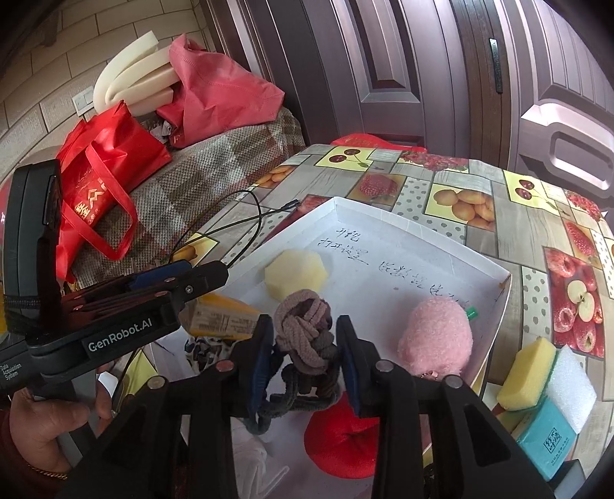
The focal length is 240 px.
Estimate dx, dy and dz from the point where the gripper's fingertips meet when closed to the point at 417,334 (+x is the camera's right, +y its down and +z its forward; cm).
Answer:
(8.6, 2.0, 3.2)

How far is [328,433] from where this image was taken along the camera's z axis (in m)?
0.121

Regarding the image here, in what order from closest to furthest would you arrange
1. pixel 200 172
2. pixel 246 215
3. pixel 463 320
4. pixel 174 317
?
pixel 174 317 → pixel 463 320 → pixel 246 215 → pixel 200 172

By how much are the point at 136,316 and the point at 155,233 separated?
1.545 ft

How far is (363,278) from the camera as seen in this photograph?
10.26 inches

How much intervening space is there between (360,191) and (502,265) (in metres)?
0.264

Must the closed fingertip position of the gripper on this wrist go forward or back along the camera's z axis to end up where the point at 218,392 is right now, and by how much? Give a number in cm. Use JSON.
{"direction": "back", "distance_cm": 6.6}

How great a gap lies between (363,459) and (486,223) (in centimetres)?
34.0

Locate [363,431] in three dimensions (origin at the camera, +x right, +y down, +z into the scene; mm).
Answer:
(37, 107, 116)

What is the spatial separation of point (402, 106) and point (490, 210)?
523mm

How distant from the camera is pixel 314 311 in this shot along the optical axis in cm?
10.4

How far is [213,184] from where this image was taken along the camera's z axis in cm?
54.0

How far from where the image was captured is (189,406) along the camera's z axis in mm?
62

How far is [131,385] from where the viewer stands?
0.220m

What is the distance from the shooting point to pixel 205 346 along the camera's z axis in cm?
19.7

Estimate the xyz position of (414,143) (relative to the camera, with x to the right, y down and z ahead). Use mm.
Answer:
(374, -395, 671)

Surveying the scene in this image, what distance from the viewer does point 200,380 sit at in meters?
0.070

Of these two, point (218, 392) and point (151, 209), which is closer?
point (218, 392)

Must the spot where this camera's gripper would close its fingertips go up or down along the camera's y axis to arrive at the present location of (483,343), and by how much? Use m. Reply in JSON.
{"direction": "down", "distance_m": 0.033}

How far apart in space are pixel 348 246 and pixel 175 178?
418mm

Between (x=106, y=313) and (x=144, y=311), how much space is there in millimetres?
19

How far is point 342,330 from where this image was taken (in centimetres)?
10.1

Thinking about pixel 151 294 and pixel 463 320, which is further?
pixel 463 320

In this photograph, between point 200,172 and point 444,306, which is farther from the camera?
point 200,172

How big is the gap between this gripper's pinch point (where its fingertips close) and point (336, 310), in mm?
116

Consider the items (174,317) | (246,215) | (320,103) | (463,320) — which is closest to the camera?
(174,317)

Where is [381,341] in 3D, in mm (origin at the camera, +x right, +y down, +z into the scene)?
(71, 76, 203)
